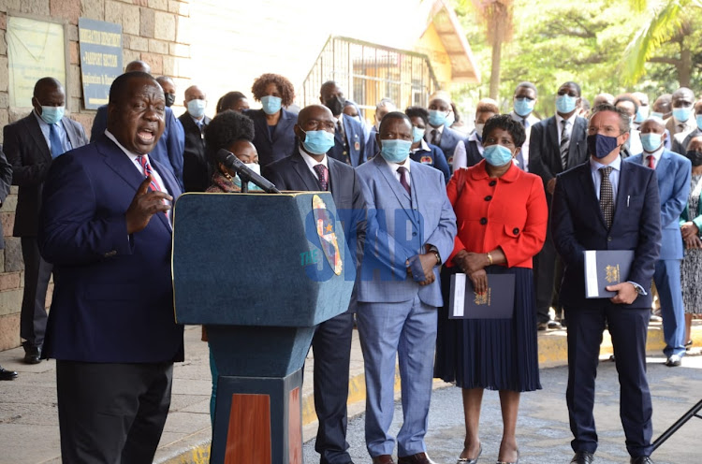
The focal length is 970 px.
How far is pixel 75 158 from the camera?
3492 mm

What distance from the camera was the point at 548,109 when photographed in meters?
35.5

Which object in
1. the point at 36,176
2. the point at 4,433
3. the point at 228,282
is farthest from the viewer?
the point at 36,176

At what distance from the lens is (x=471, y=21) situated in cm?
3572

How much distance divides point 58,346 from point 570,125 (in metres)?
6.56

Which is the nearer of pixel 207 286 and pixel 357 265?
pixel 207 286

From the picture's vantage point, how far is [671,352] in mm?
9117

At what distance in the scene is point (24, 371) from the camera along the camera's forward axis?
24.1 feet

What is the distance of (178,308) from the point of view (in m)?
3.21

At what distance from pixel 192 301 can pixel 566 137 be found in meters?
6.46

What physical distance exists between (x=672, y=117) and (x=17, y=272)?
790 cm

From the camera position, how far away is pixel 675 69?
33312mm

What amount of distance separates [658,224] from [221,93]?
7924mm

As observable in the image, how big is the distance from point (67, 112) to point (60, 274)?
562 cm

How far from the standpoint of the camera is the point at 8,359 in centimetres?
784

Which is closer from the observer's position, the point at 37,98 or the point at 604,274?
the point at 604,274

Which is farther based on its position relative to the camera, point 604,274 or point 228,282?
point 604,274

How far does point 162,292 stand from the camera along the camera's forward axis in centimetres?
360

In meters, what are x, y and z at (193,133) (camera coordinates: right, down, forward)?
(-1.44, -0.90, 8.81)

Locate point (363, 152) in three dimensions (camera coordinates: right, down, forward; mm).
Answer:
(120, -753, 9219)

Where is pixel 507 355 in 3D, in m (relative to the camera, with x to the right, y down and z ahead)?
(0.93, 0.73, 5.75)

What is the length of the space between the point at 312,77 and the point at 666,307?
804 cm

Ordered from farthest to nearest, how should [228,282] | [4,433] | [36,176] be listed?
[36,176] → [4,433] → [228,282]
